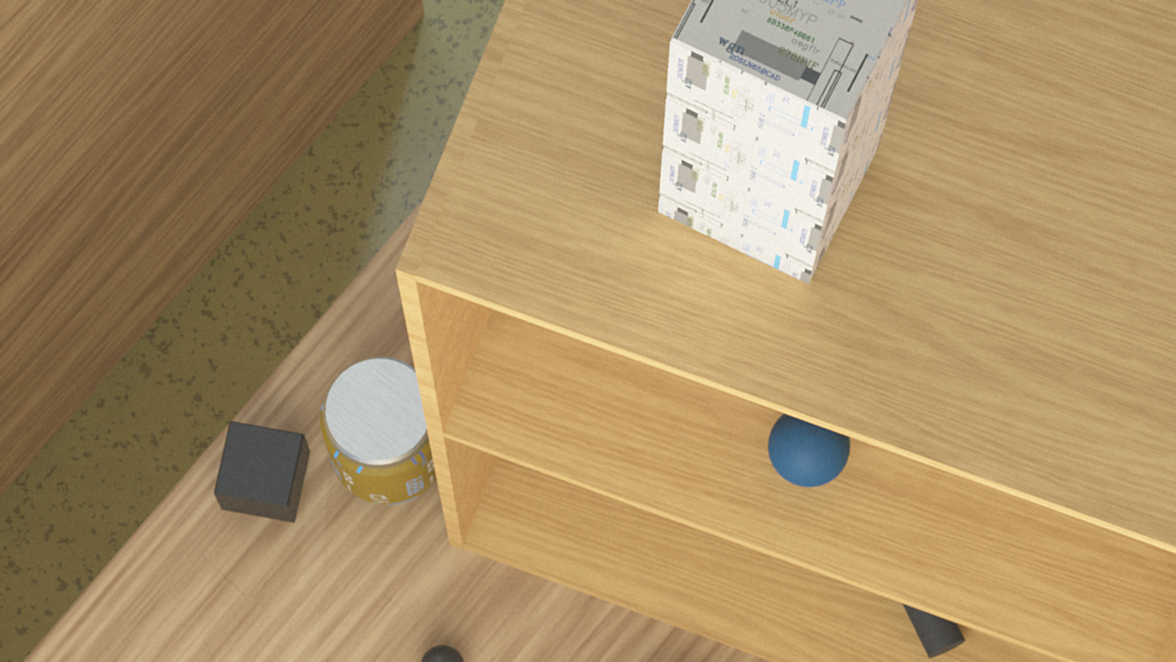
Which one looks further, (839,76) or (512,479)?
(512,479)

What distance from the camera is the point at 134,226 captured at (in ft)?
8.726

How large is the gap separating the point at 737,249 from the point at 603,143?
0.255 ft

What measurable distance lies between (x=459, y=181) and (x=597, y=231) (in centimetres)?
6.6

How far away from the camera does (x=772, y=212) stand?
1304 millimetres

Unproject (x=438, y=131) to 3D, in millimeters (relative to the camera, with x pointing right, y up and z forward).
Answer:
(-141, 188, 2930)

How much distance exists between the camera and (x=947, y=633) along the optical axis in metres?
1.862

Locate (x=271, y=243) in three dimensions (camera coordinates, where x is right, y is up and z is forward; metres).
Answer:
(-0.295, 0.082, 2.899)

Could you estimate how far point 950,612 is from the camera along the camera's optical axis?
160.9 centimetres

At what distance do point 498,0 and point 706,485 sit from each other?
4.608ft

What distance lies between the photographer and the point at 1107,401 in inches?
53.29

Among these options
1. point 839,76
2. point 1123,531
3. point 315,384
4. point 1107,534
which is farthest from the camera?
point 315,384

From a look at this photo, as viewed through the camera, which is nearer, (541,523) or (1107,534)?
(1107,534)

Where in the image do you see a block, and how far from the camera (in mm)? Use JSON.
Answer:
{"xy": [262, 471], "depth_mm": 1878}

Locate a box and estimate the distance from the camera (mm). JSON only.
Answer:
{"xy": [777, 119], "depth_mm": 1202}

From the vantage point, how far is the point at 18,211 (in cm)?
240.9

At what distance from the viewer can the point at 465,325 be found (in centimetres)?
158.0

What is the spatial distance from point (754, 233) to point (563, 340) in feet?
1.069

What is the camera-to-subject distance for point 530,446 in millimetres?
1634
